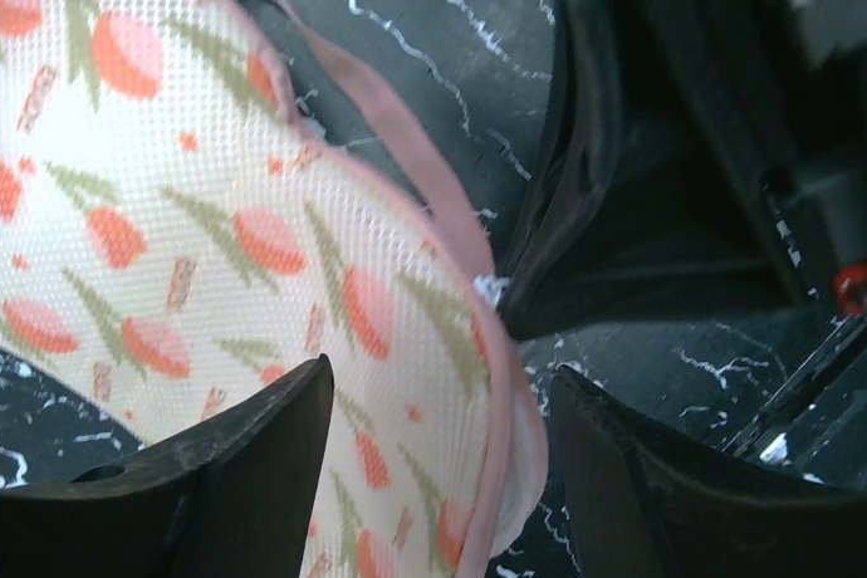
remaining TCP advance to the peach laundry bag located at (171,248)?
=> 0.054 m.
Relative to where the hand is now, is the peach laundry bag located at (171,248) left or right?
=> Left.
